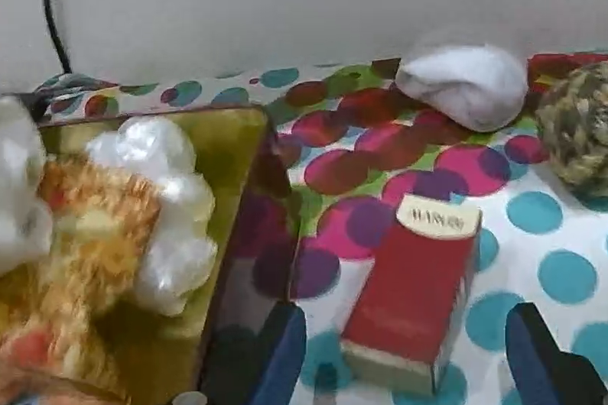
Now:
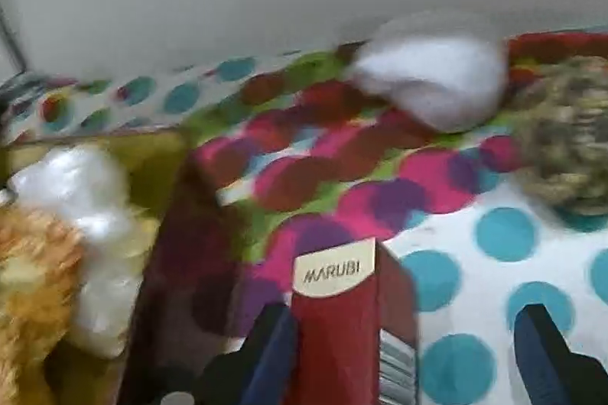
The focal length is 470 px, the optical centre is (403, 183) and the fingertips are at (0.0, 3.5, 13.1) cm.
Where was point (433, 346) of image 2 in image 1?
[478, 301]
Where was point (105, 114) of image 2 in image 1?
[156, 109]
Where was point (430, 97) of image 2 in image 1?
[467, 95]
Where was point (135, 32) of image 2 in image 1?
[183, 40]
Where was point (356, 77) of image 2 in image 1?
[398, 81]
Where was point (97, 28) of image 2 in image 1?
[146, 34]
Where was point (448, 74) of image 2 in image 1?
[482, 75]
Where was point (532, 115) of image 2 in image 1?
[555, 108]
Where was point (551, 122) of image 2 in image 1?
[571, 112]
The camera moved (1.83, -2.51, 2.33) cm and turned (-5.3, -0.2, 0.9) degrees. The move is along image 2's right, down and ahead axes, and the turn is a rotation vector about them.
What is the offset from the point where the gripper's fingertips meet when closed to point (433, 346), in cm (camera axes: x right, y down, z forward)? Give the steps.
In image 1: (478, 301)
Lens distortion: small
With the camera's turn undone = (478, 301) rotated by (5.3, 0.2, -0.9) degrees = (480, 255)
Parallax in y = 255 - 346 = -91 px
Pixels from centre = 255 - 183 = 72 px
Depth = (focal length × move down - pixels from centre × move ahead) / parallax = (470 × (-2.51) - 72 × 2.33) / (-91) = (-1179.7 - 167.76) / (-91) = -1347.46 / (-91) = 14.8 cm
Right of the camera ≈ 1.0 cm
Down from the camera ≈ 5.4 cm
From the fingertips = (right, down, depth) - fingertips = (1.0, 5.4, 14.8) - (0.0, 3.5, 13.1) = (1.0, 1.9, 1.7) cm
Between the fingers? no
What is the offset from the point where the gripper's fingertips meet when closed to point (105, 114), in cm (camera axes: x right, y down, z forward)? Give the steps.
In image 1: (156, 109)
Lens distortion: too large to triangulate
Estimated depth ≈ 23.4 cm
Right of the camera ≈ -17.5 cm
Down from the camera ≈ -4.1 cm
From the fingertips = (right, down, depth) - fingertips = (-17.5, -4.1, 23.4) - (0.0, 3.5, 13.1) = (-17.5, -7.6, 10.3) cm
Between the fingers? no
